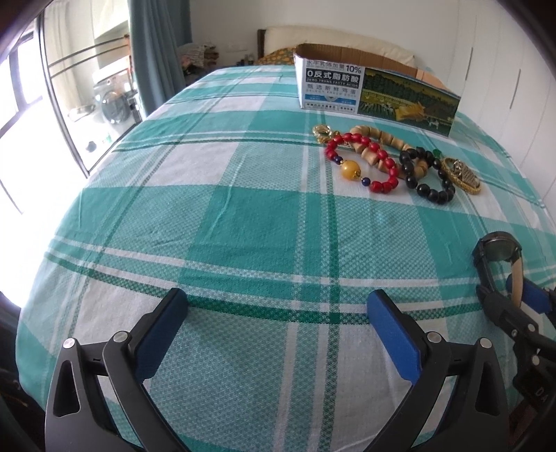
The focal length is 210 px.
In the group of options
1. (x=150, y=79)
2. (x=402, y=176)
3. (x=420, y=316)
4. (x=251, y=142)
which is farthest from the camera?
(x=150, y=79)

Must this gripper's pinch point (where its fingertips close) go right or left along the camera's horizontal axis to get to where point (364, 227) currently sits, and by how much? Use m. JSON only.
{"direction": "right", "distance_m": 0.062}

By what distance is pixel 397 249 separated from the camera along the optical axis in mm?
131

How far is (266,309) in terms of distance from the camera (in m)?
0.109

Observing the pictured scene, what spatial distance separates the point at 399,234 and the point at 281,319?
0.103m

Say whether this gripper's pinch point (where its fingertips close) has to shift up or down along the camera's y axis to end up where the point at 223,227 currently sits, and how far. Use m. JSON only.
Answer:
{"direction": "up", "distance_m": 0.036}

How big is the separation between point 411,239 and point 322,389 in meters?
0.118

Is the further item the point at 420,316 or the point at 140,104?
the point at 140,104

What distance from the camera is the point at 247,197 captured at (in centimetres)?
16.0

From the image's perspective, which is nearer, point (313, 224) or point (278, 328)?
point (278, 328)

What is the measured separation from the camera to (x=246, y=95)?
0.327 metres

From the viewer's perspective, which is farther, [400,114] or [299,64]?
[400,114]

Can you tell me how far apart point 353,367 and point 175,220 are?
0.149 meters

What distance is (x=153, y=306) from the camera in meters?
0.106

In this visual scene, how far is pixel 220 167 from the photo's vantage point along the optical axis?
186 mm

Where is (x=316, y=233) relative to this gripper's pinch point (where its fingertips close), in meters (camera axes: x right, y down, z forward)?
(0.027, -0.033, 0.010)

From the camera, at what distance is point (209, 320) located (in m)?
0.104

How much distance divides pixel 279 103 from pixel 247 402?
1.164ft

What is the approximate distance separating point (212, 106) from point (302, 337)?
342 millimetres

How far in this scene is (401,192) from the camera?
0.168 meters

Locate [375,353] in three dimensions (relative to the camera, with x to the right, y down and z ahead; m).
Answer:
(0.052, 0.065, 0.091)

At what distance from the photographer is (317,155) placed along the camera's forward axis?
198 mm

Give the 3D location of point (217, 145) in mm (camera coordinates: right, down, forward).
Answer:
(-64, -92, 213)

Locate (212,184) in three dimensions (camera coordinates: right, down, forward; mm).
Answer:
(-53, -38, 170)

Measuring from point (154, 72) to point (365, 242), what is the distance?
5.855 ft

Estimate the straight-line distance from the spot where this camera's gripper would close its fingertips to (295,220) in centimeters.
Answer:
4.6

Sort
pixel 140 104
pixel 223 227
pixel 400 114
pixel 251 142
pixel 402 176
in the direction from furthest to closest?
pixel 140 104 → pixel 400 114 → pixel 251 142 → pixel 402 176 → pixel 223 227
